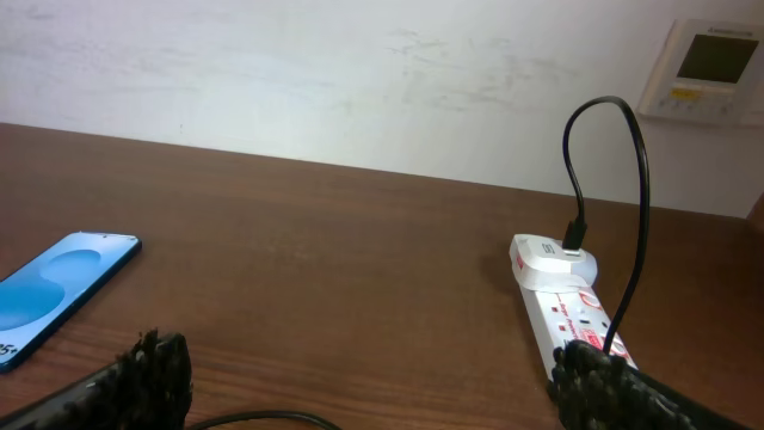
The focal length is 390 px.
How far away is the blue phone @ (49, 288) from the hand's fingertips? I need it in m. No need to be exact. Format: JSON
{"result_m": 0.35}
